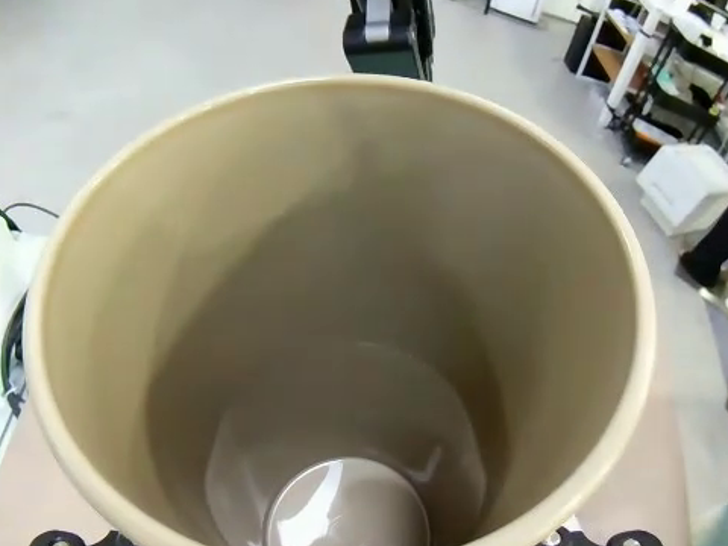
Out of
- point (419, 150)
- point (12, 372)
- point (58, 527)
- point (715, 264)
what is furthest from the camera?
point (715, 264)

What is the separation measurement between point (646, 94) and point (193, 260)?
106.67 inches

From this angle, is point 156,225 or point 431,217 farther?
point 431,217

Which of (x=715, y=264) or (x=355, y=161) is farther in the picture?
(x=715, y=264)

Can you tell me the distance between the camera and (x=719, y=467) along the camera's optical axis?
1.422 metres

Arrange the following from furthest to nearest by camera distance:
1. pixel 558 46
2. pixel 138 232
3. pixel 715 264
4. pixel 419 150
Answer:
pixel 558 46, pixel 715 264, pixel 419 150, pixel 138 232

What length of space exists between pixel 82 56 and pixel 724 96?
9.767ft

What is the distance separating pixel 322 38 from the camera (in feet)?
8.446

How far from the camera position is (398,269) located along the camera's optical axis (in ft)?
0.501

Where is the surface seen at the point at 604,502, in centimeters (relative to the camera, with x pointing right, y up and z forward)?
(20.5, -19.0, 40.5)

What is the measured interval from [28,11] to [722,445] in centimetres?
388.4

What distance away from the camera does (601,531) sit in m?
0.388

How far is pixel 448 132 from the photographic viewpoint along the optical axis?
12.8 centimetres

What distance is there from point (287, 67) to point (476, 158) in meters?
2.414

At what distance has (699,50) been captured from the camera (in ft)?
6.109

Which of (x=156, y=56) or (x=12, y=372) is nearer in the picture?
(x=12, y=372)

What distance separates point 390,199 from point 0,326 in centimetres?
57.6

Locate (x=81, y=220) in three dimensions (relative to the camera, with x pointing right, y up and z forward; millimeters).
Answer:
(-53, 10, 94)

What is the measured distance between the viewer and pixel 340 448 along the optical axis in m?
0.177

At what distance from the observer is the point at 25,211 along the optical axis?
5.171 ft

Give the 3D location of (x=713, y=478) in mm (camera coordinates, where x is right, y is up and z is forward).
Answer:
(1104, -624, 1396)

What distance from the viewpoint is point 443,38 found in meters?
2.800

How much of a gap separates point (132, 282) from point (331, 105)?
6.1cm
